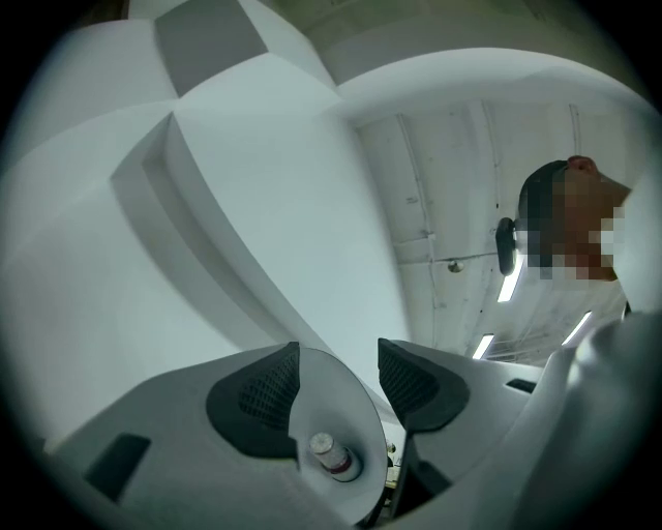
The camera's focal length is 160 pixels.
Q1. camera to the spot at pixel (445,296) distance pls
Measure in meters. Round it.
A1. 1.9 m

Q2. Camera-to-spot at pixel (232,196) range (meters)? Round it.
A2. 0.3 m

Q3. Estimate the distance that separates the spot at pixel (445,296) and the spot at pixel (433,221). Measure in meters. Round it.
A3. 1.1 m

